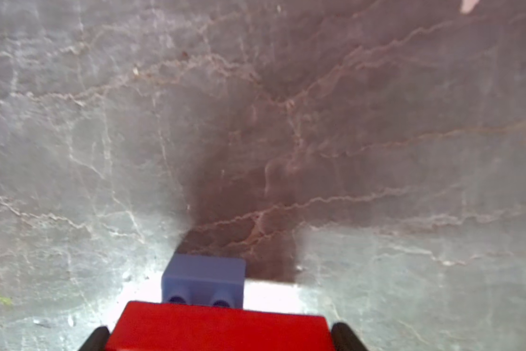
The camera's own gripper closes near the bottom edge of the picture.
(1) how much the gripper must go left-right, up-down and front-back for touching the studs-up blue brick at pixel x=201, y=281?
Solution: Should be 0.9 centimeters to the left, 0.1 centimeters up and 2.4 centimeters forward.
